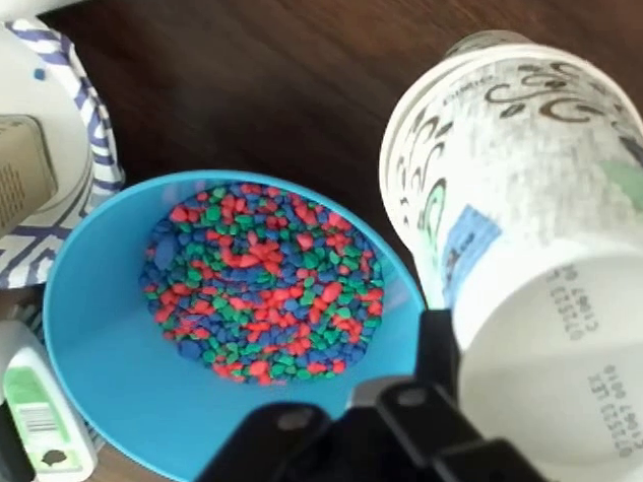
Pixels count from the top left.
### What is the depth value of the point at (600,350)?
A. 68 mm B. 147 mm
B

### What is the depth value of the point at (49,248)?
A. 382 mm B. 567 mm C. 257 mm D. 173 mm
A

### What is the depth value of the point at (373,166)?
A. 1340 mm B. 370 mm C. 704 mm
B

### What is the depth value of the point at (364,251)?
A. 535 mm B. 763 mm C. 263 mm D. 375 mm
D

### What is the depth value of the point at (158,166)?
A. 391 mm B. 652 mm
A

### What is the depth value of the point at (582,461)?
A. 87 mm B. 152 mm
B

